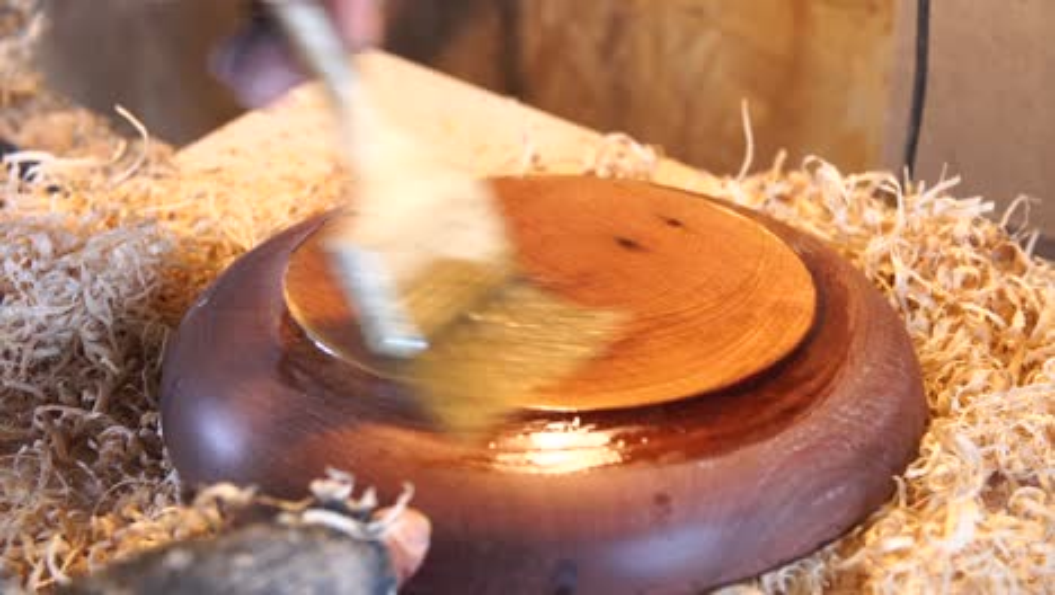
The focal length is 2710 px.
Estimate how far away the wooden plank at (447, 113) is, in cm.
123.3
